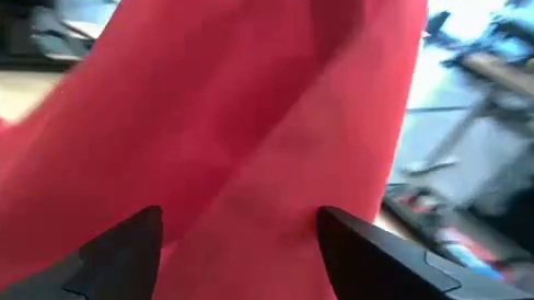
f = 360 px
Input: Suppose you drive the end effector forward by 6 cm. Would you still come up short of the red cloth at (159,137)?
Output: Nope
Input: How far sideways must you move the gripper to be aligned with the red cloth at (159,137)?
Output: Left 0.033 m
